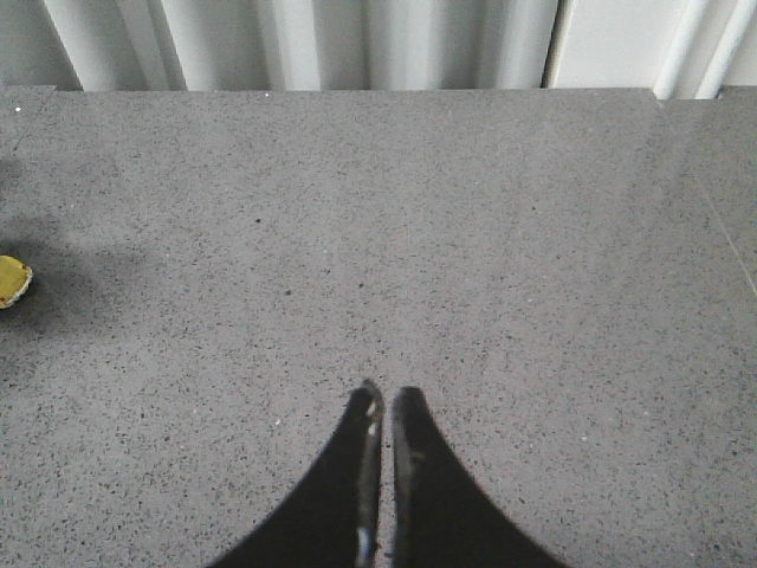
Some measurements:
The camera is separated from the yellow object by 0.465 metres.
